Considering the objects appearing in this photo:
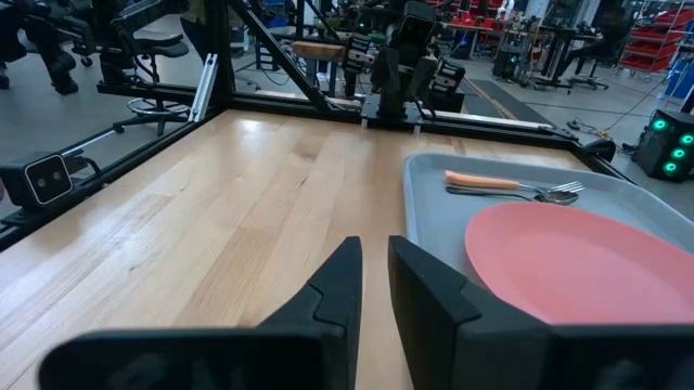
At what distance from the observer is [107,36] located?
0.704 meters

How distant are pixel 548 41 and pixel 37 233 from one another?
5.201 metres

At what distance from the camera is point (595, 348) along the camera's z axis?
3.4 cm

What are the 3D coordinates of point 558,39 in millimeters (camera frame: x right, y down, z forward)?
(2576, -1893, 4222)

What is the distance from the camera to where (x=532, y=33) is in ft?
13.925

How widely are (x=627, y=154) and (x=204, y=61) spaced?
3948mm

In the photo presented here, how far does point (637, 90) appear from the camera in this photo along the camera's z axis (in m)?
4.191

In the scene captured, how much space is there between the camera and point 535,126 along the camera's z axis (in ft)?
2.523

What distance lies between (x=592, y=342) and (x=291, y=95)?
78.9 cm

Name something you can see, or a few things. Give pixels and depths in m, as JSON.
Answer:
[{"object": "plate", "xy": [587, 260], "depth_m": 0.363}]

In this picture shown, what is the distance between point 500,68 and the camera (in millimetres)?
4508

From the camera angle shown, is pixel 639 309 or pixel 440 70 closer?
pixel 639 309

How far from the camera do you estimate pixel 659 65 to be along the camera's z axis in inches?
155.25

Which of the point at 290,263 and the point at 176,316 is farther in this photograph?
the point at 290,263

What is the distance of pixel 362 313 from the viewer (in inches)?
10.84

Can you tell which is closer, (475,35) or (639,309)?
(639,309)

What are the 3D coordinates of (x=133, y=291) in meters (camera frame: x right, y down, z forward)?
(-0.165, 0.075, 0.271)

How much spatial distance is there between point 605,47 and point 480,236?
520.1 cm
